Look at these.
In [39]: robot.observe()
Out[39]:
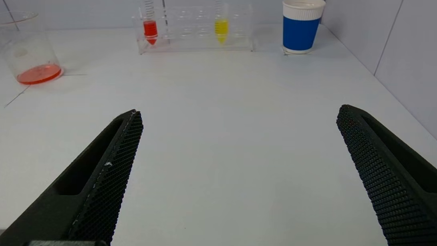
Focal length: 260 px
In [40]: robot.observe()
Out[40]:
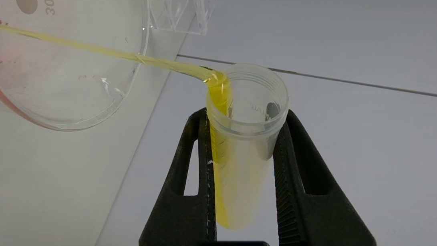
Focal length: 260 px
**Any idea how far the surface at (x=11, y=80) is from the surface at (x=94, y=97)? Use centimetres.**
8.8 centimetres.

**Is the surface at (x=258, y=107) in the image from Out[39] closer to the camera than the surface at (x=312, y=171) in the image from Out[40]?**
No.

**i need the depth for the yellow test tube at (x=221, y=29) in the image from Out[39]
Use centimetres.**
52.2 centimetres.

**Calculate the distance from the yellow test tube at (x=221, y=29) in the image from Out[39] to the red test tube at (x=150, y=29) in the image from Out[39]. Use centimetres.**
14.5 centimetres.

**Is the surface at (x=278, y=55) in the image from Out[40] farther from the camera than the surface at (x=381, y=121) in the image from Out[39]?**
Yes.

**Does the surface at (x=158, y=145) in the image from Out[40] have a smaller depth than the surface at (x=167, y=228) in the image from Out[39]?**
No.

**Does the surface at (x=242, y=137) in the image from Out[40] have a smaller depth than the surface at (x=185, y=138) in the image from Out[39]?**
Yes.

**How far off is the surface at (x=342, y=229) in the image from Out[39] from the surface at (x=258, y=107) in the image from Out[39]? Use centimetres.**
20.0 centimetres.

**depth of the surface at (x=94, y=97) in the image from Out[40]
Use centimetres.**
26.2 centimetres.

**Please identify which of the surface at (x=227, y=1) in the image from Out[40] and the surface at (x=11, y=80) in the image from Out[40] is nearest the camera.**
The surface at (x=11, y=80) in the image from Out[40].

